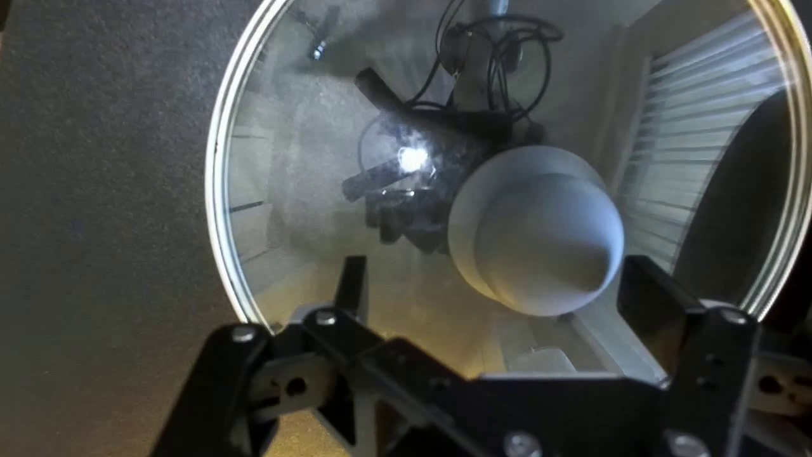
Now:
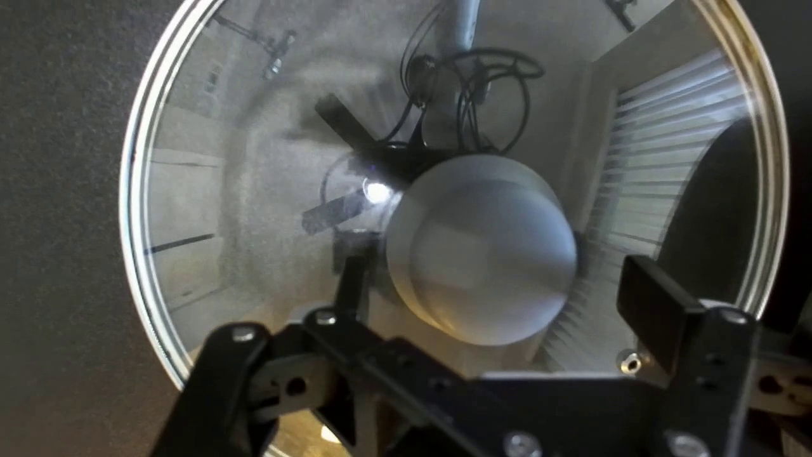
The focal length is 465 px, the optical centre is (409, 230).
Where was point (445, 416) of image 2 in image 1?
on the gripper
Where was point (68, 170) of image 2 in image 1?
[155, 160]
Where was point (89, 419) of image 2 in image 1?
[181, 374]
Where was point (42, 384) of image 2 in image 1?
[140, 346]
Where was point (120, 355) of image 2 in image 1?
[205, 321]
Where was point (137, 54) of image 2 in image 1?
[214, 52]
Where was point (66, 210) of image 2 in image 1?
[155, 196]
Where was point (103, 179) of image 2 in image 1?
[186, 167]
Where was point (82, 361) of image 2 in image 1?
[173, 326]
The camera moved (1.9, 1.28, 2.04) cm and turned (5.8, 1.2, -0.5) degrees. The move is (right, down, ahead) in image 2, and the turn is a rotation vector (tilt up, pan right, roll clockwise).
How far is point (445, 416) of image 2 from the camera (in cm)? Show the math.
Same point in image 1: it moves with the camera, so can't triangulate
Depth by eye: about 7.6 cm
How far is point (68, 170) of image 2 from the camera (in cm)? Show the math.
Same point in image 1: (155, 160)
Lens distortion: small
Corrected for the turn = (155, 160) rotated by (-5.8, -1.2, 0.5) degrees = (145, 205)
Shift in x = 145 - 68 = 77 px
Pixels from centre = 145 - 409 = -264 px
Depth = (focal length * move right - pixels from centre * move ahead) / shift = (465 * 1.9 - (-264) * 2.04) / 77 = (883.5 - (-538.56)) / 77 = 1422.06 / 77 = 18.5 cm
